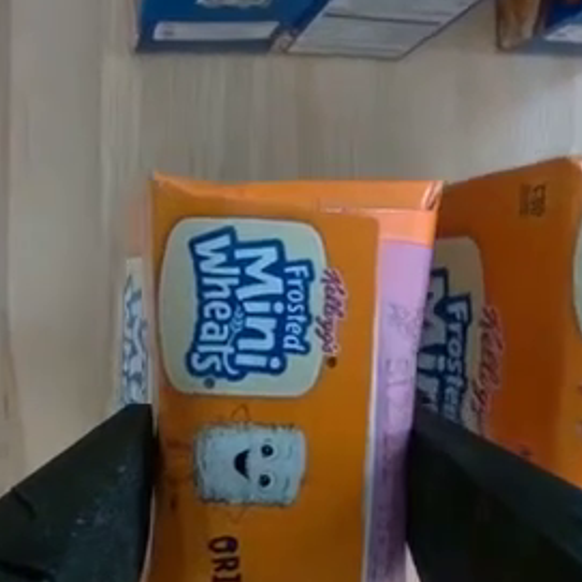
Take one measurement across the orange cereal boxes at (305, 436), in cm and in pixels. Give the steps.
Real size ≈ 3.3 cm
Edges: (157, 431), (403, 440)
Apparent size = √((403 - 157)² + (440 - 431)²) = 246 px
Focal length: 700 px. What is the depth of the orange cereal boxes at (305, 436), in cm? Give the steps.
Depth = focal length × real size / apparent size = 700 × 3.3 / 246 = 9.4 cm
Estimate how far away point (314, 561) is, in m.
0.093
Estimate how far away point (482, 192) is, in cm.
12.4
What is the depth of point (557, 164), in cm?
10.7
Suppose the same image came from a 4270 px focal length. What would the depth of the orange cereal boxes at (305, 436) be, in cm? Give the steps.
Depth = focal length × real size / apparent size = 4270 × 3.3 / 246 = 57.3 cm
